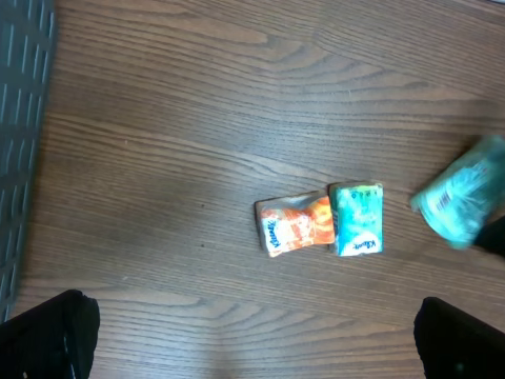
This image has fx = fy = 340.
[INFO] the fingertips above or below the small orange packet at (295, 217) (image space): below
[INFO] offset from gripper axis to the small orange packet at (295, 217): right by 1.6 in, down by 4.0 in
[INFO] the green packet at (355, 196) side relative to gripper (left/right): right
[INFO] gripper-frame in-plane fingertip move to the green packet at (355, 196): right by 4.1 in, down by 3.4 in
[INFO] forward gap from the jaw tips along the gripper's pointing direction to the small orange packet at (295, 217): 8.8 in
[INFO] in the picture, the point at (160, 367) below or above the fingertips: below
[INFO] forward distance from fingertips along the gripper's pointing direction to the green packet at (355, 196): 9.5 in
